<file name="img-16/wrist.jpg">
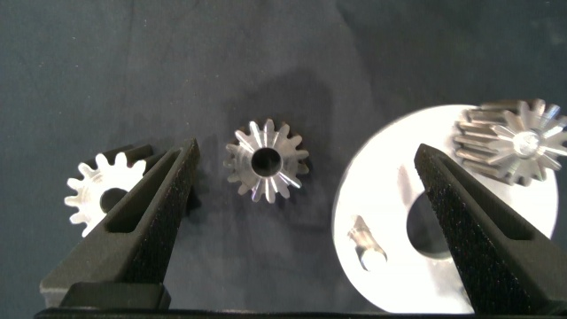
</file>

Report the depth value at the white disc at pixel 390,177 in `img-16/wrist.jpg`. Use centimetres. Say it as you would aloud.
seventeen centimetres

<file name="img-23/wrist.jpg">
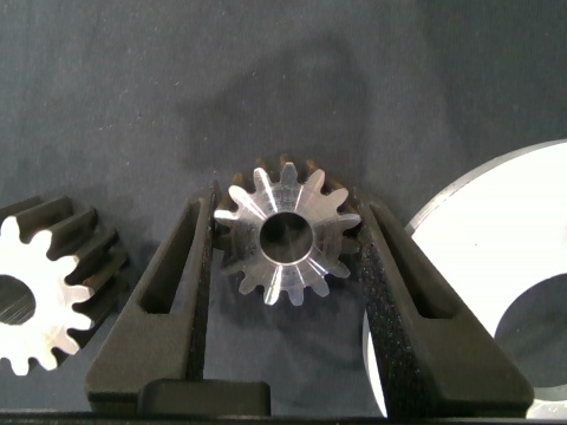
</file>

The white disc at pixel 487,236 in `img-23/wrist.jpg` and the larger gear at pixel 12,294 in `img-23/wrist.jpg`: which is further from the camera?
the white disc

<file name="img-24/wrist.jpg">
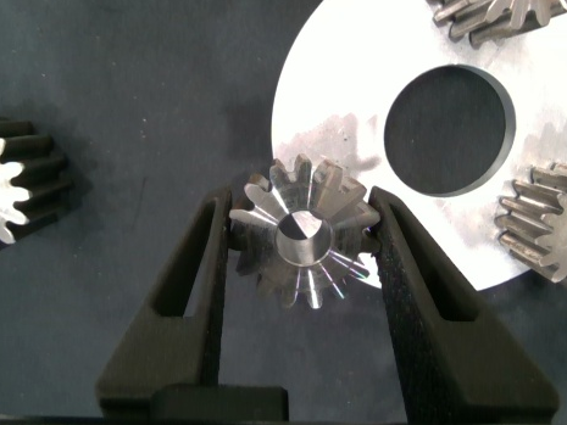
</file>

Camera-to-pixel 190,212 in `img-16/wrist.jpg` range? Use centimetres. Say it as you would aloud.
seventeen centimetres

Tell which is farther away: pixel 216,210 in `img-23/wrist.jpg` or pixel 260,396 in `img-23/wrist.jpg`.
pixel 216,210 in `img-23/wrist.jpg`

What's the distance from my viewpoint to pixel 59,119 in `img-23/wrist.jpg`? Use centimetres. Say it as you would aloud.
twelve centimetres

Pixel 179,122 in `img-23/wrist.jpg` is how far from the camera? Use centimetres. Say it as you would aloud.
twelve centimetres

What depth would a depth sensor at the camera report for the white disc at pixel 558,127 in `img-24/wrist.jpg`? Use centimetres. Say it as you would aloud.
sixteen centimetres

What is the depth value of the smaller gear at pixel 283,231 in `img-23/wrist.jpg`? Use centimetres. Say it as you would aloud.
twelve centimetres

